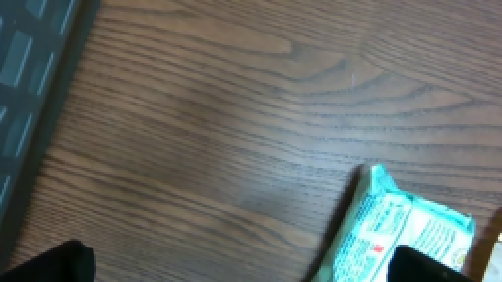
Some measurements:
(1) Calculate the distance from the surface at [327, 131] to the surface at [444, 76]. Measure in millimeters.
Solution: 92 mm
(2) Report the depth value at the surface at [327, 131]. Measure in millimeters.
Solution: 217 mm
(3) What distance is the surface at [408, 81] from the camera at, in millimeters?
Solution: 222 mm
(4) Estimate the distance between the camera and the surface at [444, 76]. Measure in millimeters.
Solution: 223 mm
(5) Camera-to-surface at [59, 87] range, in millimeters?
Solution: 200 mm
